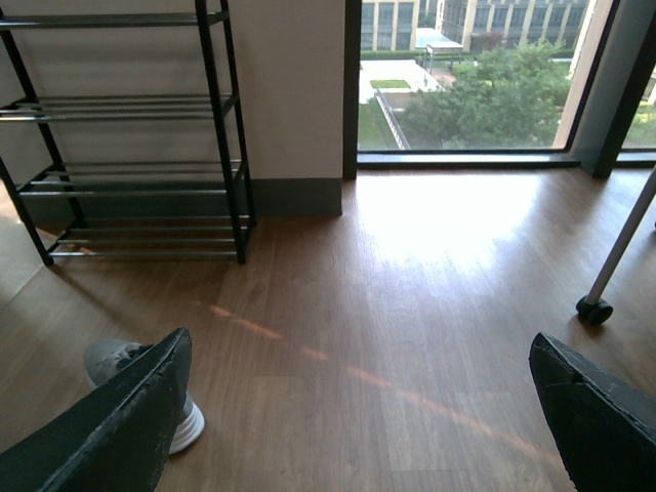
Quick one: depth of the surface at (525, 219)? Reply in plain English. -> Around 118.1 centimetres.
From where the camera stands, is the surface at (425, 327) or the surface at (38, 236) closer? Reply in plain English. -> It looks like the surface at (425, 327) is nearer.
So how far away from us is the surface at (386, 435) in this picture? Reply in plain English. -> That's 62.6 centimetres.
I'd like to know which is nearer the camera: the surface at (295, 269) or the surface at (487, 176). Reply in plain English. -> It's the surface at (295, 269).
